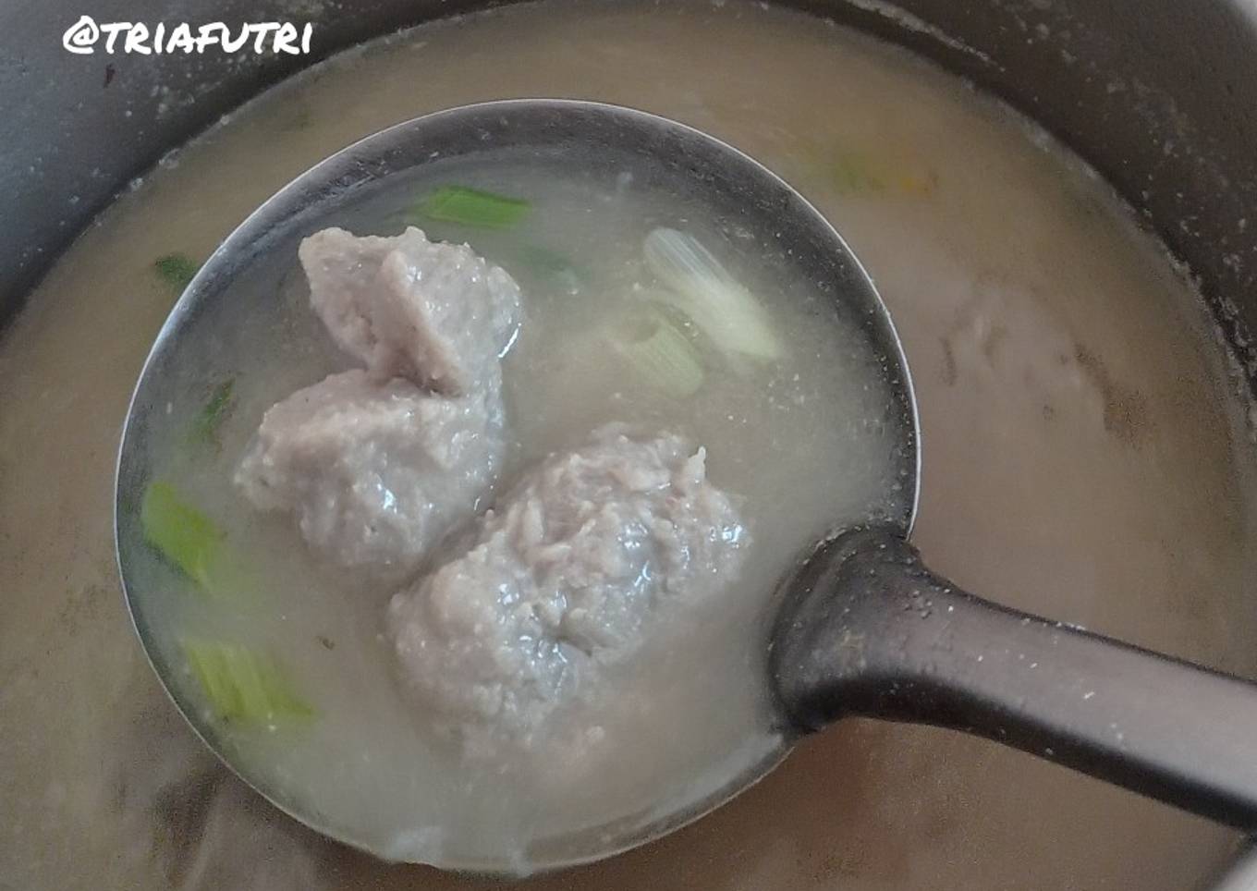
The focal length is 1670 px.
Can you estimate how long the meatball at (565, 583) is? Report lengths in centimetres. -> Best guess, 4.0cm.
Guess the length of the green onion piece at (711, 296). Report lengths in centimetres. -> Around 2.1cm, longest side.
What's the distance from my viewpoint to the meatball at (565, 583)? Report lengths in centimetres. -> 18.1cm from the camera.
